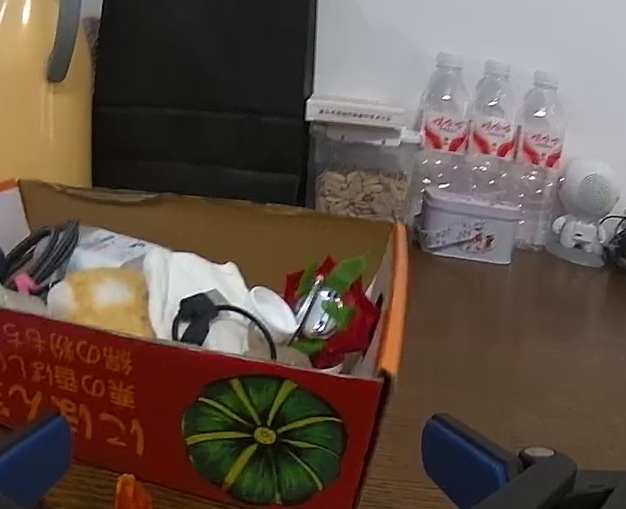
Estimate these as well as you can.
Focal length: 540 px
<question>Checking: how far is the red box near (100, 369) from my camera right now? Answer in a sentence.</question>
<answer>I'd estimate 7.2 inches.</answer>
<question>Point (344, 325): more than 7 inches from the lens or not?</question>
<answer>yes</answer>
<question>Point (583, 217) — depth? Answer in a sentence.</question>
<answer>It's 25.2 inches away.</answer>
